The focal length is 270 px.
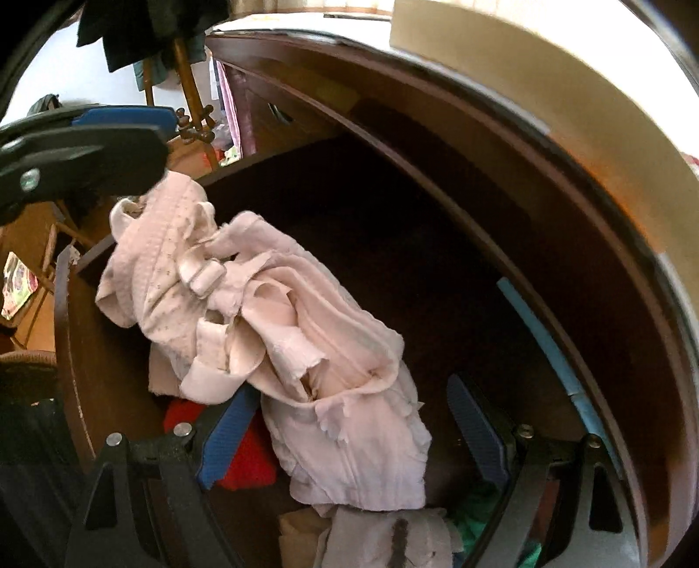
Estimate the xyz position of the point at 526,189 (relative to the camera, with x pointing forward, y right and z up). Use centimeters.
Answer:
(7.2, 6.0, 3.8)

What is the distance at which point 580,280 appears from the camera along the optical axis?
0.224 feet

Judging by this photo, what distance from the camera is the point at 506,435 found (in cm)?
6.5

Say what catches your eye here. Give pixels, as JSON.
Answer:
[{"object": "open drawer", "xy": [69, 340]}, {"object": "pale pink underwear", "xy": [279, 323]}]

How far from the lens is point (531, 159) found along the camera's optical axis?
6.3 cm

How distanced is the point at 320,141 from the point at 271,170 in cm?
3.1

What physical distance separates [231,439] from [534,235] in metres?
0.13

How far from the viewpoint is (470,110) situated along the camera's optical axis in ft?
0.23

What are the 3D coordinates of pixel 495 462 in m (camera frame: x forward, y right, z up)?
(0.060, 0.043, -0.048)

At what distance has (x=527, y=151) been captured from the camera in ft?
0.20

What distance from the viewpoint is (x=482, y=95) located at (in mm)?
62

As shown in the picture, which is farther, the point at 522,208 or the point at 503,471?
the point at 522,208

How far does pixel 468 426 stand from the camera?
0.280ft

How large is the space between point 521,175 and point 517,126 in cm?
1.8

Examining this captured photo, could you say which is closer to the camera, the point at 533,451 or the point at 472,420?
the point at 533,451

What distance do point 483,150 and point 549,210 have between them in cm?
3.2

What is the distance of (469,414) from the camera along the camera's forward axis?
0.09 metres
